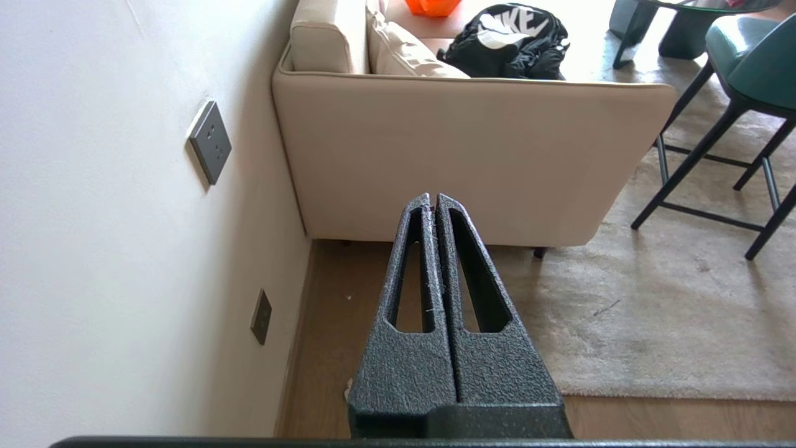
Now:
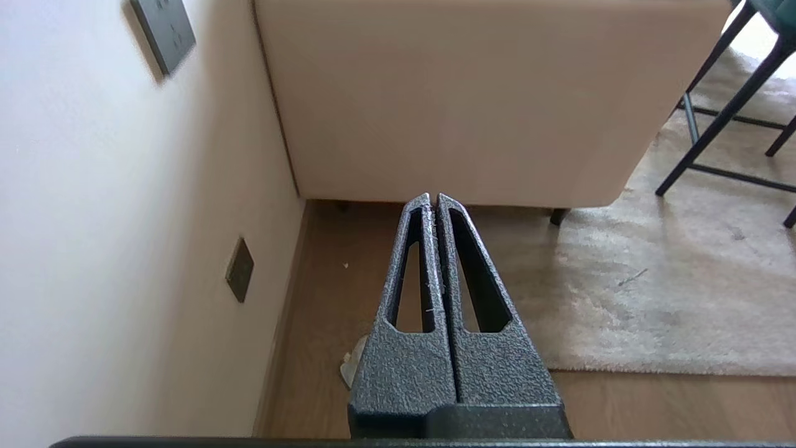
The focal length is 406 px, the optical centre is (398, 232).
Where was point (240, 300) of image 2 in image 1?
[261, 343]
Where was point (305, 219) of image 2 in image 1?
[312, 256]
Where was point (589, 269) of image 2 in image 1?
[567, 300]
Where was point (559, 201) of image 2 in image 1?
[542, 240]
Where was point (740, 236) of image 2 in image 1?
[705, 268]
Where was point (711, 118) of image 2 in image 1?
[686, 152]
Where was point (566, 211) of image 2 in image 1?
[548, 247]
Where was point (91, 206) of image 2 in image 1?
[168, 308]
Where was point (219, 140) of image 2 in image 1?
[247, 218]
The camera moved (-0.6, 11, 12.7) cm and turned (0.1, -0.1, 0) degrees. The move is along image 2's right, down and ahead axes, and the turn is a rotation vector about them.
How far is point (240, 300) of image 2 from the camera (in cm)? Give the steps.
In image 1: (261, 343)
Lens distortion: small
Without the rotation = (261, 343) rotated by (-0.1, 0.1, 0) degrees = (262, 344)
Parallax in y = 344 - 300 = 44 px
Pixels from centre = 344 - 232 = 112 px
Depth = (focal length · move down - pixels from centre · move ahead) / parallax = (406 · 11 - 112 · 12.7) / 44 = (4466 - 1422.4) / 44 = 3043.6 / 44 = 69.2 cm
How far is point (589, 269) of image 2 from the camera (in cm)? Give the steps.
In image 1: (567, 300)
Lens distortion: small
Without the rotation = (567, 300) rotated by (-0.1, 0.1, 0) degrees = (568, 301)
Parallax in y = 301 - 269 = 32 px
Pixels from centre = 301 - 232 = 69 px
Depth = (focal length · move down - pixels from centre · move ahead) / parallax = (406 · 11 - 69 · 12.7) / 32 = (4466 - 876.3) / 32 = 3589.7 / 32 = 112.2 cm
